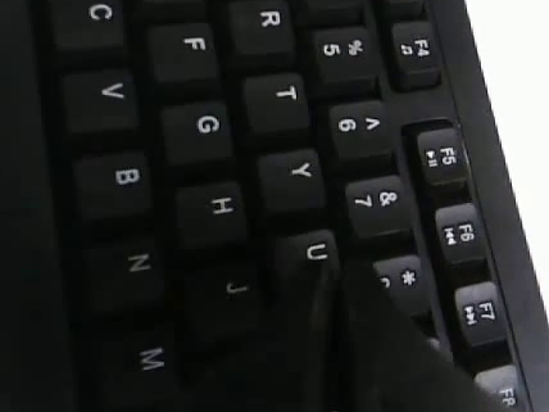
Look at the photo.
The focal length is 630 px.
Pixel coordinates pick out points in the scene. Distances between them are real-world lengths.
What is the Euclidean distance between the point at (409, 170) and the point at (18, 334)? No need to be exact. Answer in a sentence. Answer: That's roughly 4 inches.
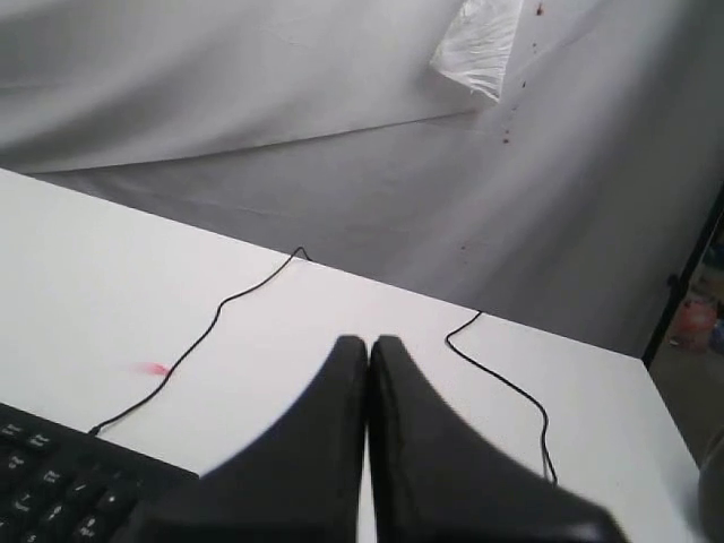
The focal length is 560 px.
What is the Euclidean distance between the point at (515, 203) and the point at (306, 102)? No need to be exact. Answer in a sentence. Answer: That's roughly 19 inches.
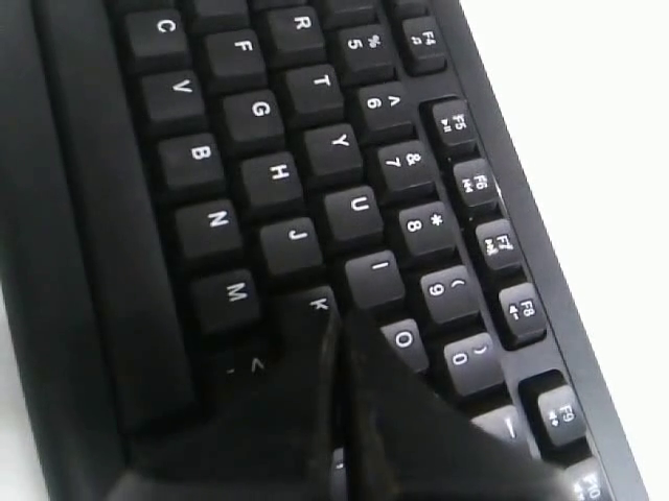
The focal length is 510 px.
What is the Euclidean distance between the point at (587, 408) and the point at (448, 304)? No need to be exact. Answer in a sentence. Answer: That's roughly 2 inches.
